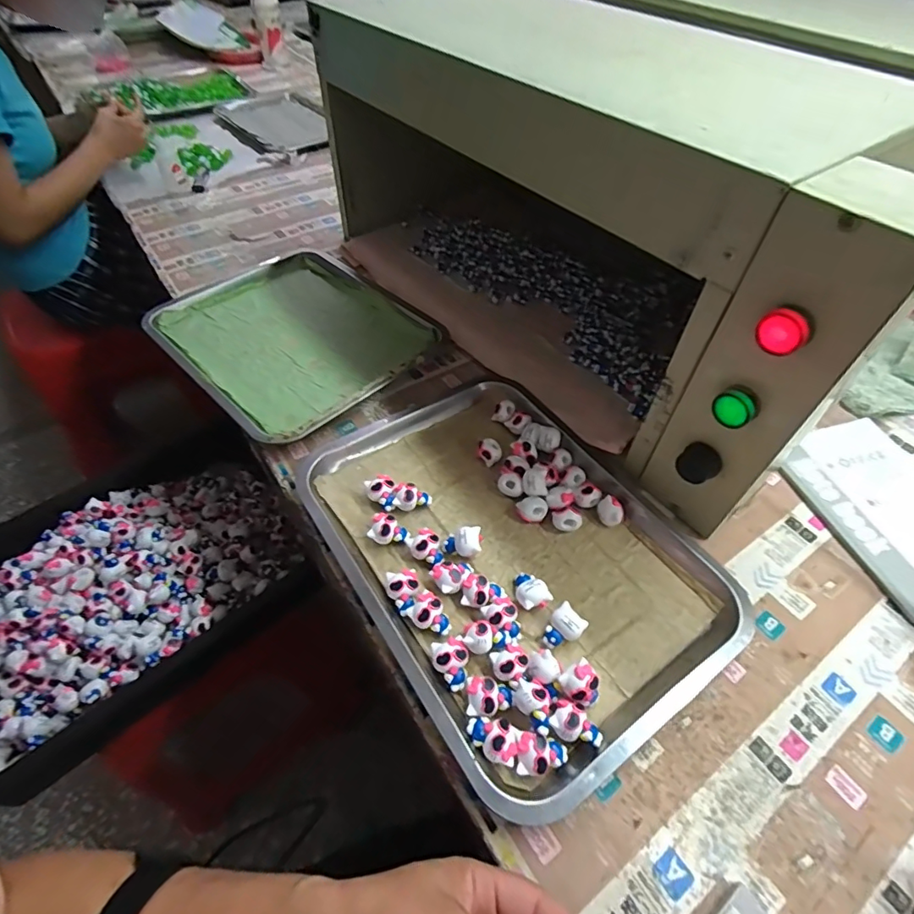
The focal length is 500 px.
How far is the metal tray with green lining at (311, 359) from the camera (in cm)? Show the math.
Edges: (143, 322), (441, 338)
Physical span ≈ 36.5 cm
Apparent span = √((441 − 143)² + (338 − 322)²) = 298 px
Distance = focal length × physical span / apparent span = 500 × 36.5 / 298 = 61.2 cm
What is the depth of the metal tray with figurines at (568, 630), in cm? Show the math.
Edges: (360, 430), (649, 740)
Physical span ≈ 37.3 cm
Apparent span = √((649 − 360)² + (740 − 430)²) = 424 px
Distance = focal length × physical span / apparent span = 500 × 37.3 / 424 = 44.0 cm
